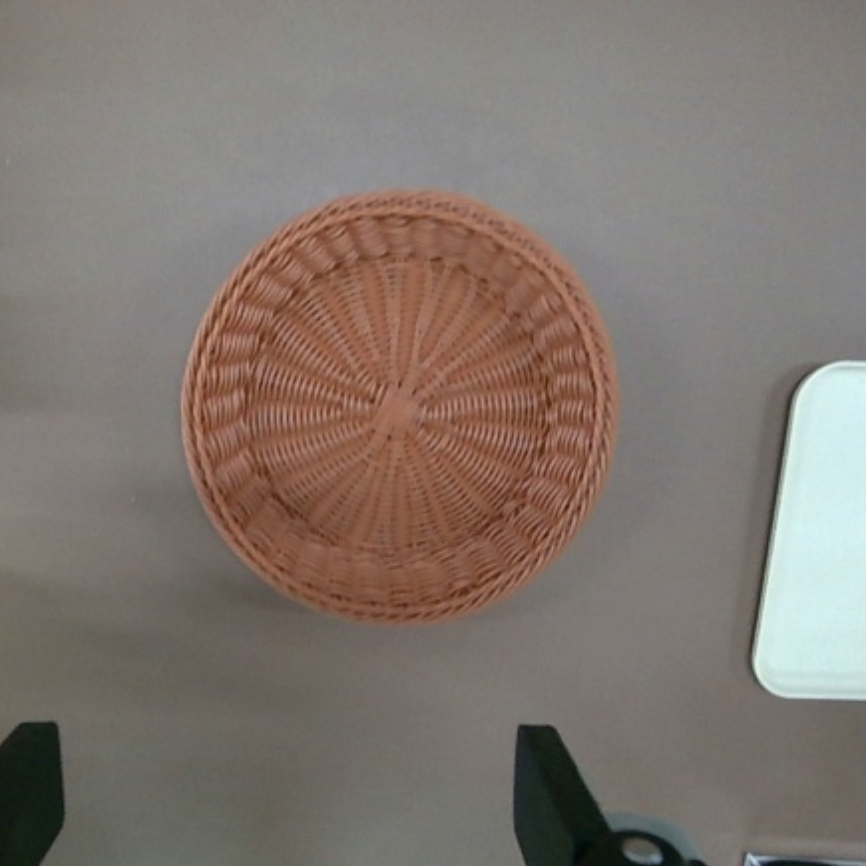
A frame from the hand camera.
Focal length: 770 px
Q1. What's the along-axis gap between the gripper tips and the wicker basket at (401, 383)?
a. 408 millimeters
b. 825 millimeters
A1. a

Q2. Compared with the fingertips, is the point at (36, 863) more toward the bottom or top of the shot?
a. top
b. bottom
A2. b

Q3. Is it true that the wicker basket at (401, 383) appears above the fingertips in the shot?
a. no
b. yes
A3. b

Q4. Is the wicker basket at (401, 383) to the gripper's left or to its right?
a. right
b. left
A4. a

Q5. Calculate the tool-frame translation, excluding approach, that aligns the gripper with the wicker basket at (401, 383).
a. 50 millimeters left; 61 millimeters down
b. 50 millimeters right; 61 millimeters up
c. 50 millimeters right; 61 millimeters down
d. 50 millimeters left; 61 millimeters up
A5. b

